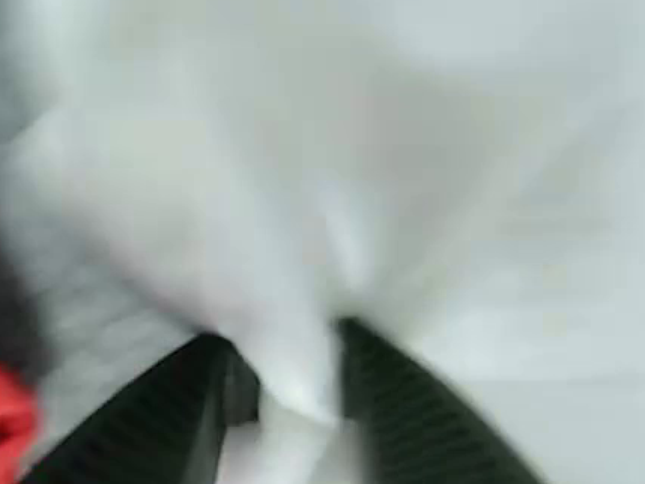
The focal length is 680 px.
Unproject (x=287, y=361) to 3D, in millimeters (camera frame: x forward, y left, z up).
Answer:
(120, 6, -21)

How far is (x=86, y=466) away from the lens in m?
0.090

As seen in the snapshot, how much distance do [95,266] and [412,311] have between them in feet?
0.181

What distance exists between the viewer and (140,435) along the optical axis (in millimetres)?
97

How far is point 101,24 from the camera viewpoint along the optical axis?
0.280ft

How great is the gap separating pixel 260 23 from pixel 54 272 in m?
0.047

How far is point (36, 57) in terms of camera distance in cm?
8.4

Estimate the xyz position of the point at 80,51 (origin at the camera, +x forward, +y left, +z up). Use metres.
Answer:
(0.087, 0.031, 0.025)

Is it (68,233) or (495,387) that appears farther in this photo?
(495,387)

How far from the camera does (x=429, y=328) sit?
12.4 cm

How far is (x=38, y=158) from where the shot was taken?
0.093 metres

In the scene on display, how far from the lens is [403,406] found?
0.339 feet

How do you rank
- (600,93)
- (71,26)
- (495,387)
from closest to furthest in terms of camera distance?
(71,26) → (600,93) → (495,387)

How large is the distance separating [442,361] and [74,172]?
0.238 feet

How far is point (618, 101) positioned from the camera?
10.7 cm

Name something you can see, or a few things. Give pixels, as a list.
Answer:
- white cloth (317, 232)

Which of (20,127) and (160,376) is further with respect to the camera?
(160,376)

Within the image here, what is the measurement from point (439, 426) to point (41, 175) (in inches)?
2.64
